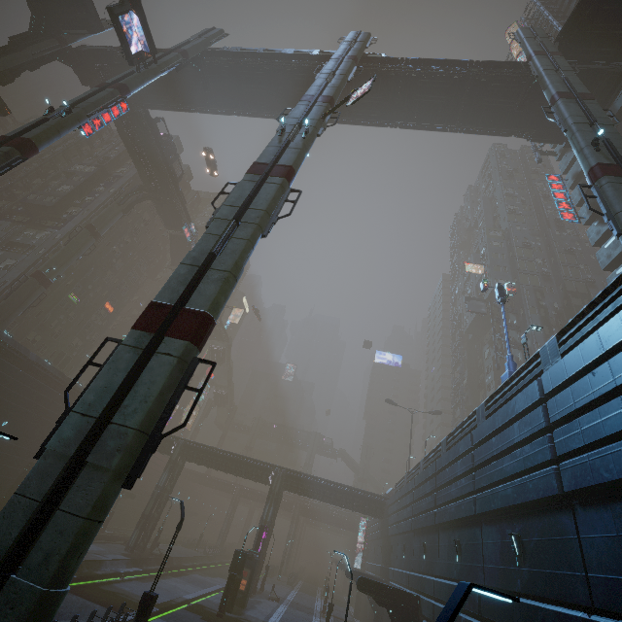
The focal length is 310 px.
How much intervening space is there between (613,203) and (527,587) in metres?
14.2

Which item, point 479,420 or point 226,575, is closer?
point 479,420

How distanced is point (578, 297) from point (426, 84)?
35417 mm

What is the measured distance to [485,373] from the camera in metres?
50.7

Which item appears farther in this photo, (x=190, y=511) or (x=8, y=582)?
(x=190, y=511)

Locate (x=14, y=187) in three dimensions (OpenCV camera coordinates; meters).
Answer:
(-48.15, -20.10, 50.44)

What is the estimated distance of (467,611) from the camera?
12.3 meters

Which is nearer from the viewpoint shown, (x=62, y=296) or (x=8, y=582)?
(x=8, y=582)

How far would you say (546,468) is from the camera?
30.4 feet

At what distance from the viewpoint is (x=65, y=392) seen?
8.43 metres

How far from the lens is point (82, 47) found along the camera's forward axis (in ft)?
112

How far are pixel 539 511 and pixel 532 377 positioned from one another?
444 cm

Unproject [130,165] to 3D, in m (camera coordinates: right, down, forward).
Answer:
(-31.52, -25.40, 54.38)

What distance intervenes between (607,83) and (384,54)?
18.9 metres

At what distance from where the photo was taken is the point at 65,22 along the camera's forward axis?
31.9m

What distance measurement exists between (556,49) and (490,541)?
114ft

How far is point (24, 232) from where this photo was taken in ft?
145

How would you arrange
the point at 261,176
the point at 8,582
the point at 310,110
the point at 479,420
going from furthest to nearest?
the point at 310,110, the point at 479,420, the point at 261,176, the point at 8,582

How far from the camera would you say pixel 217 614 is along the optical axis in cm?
2202

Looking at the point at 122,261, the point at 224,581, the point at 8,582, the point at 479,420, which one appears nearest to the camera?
the point at 8,582

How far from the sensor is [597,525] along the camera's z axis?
7.36 m

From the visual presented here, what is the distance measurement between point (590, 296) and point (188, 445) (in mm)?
57672

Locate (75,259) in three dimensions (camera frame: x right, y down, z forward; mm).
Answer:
(-30265, -6677, 39938)
